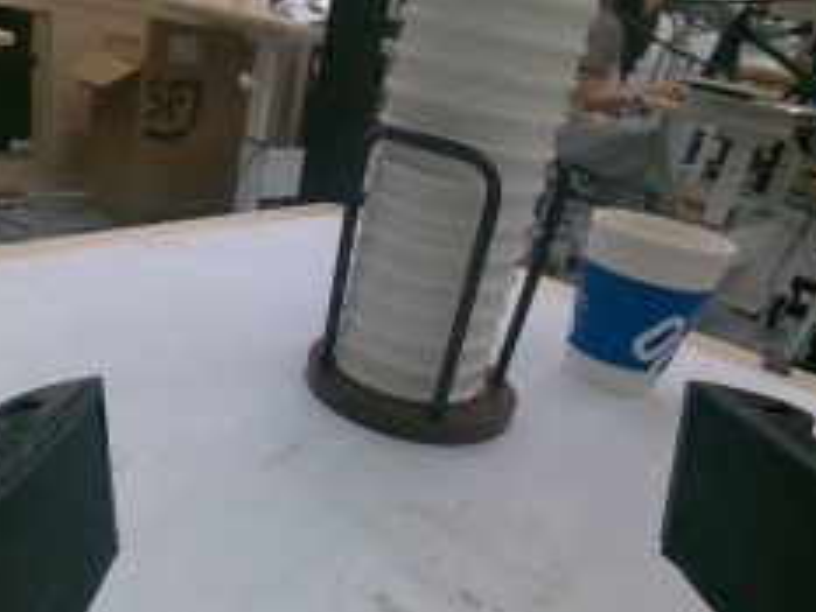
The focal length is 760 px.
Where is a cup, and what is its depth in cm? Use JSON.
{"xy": [653, 267], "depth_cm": 40.5}
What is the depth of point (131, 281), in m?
0.46
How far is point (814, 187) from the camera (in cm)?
281.5
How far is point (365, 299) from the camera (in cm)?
35.2
